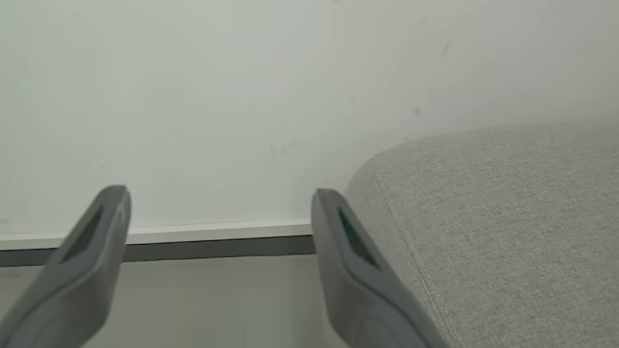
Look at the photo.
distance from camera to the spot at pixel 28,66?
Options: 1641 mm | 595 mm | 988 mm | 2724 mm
595 mm
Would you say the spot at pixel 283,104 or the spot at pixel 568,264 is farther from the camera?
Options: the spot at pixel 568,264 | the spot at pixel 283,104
the spot at pixel 283,104
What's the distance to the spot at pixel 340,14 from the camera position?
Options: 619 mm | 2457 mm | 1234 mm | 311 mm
619 mm
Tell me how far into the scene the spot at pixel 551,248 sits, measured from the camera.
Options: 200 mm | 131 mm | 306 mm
306 mm
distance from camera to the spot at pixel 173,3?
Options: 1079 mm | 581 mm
581 mm
